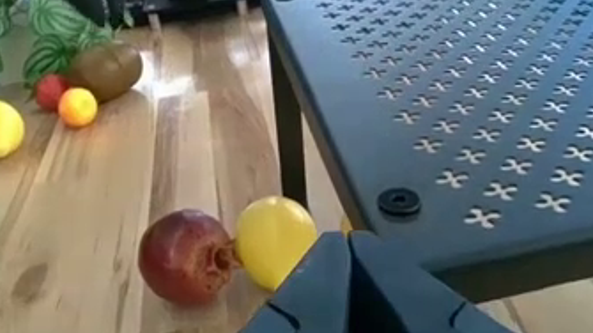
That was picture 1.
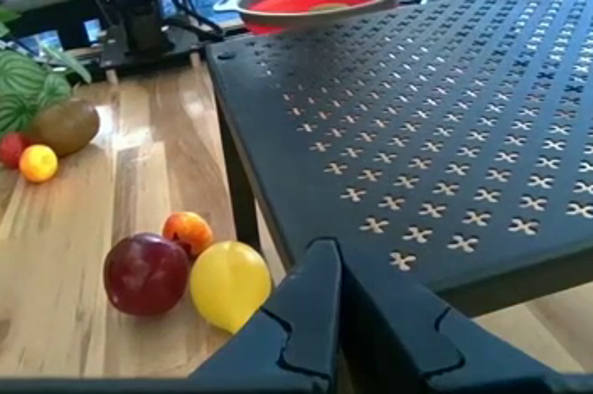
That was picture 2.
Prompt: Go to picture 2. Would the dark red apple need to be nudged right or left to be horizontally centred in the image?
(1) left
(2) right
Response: (2) right

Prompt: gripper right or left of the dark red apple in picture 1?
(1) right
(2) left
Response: (1) right

